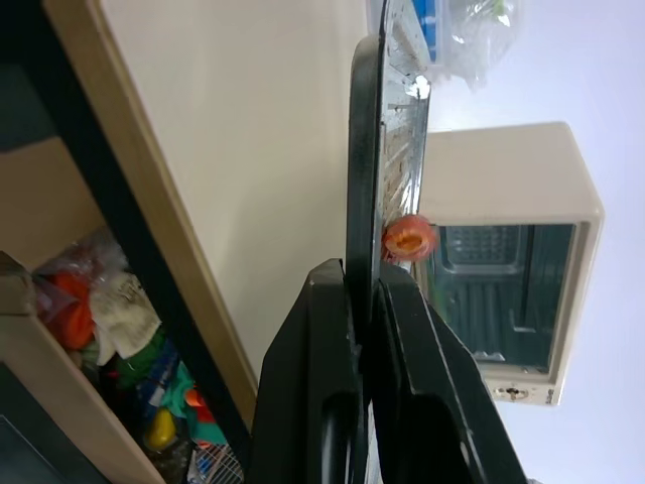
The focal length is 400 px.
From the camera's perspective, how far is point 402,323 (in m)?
0.068

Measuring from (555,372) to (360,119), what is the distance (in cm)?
64.8

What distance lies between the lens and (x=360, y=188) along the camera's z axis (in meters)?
0.074

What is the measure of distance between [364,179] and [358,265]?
1.6 cm

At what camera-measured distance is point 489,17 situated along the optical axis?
575mm

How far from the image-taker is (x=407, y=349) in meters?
0.064

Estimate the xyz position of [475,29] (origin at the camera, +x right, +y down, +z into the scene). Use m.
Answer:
(0.225, -0.315, 0.581)

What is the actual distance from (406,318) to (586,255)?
464 mm

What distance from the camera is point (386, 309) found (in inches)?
2.81

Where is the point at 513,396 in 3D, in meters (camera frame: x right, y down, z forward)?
(0.312, 0.252, 0.643)

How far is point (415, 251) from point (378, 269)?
6.7cm

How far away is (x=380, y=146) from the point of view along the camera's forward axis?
7.3 cm

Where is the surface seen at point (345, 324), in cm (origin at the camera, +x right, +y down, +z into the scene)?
(0.4, 1.4, 6.7)

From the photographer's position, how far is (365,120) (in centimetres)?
7.2

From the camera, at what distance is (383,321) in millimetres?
70

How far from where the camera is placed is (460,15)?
22.12 inches
